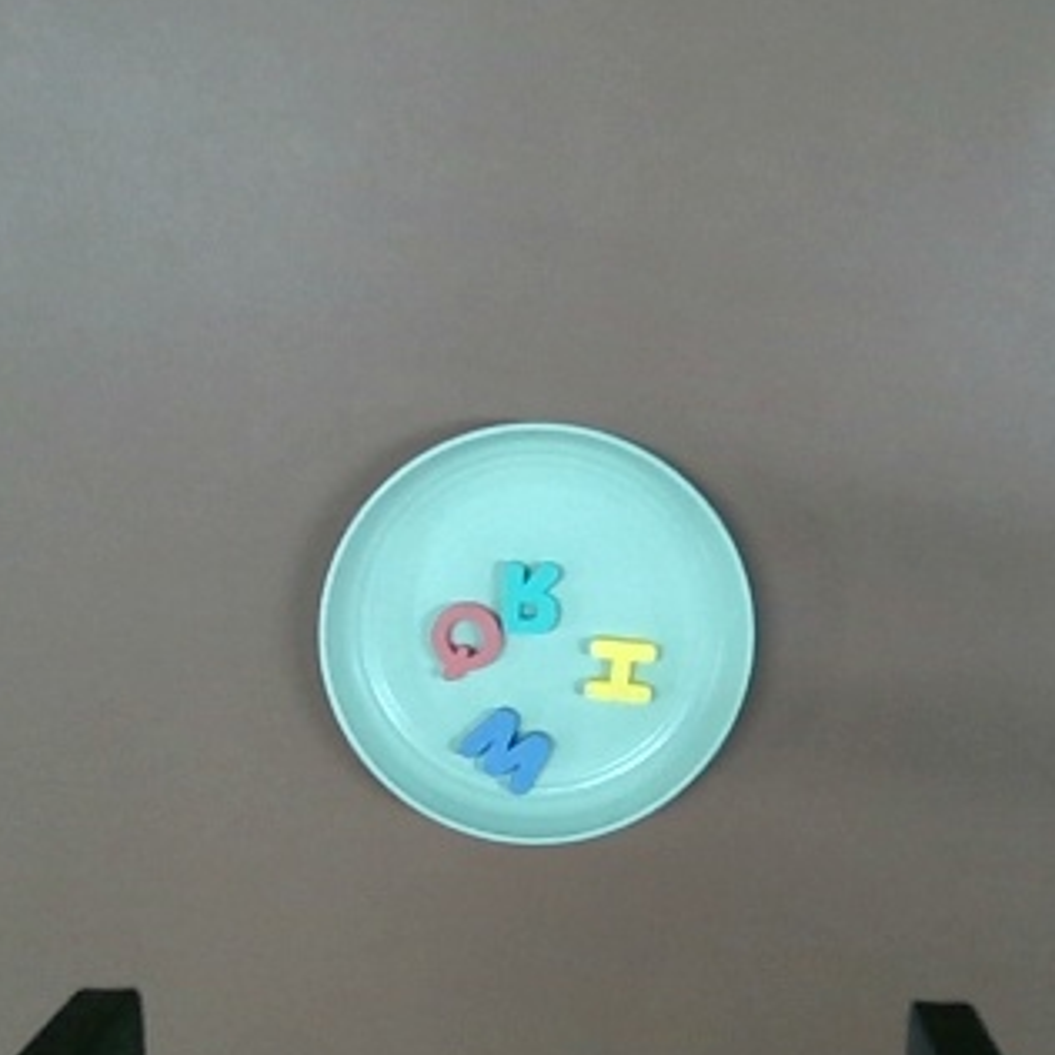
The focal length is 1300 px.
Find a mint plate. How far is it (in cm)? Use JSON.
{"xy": [429, 535], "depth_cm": 60.7}
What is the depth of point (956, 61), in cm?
58.7
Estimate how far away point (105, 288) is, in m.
0.581
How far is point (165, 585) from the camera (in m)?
0.609
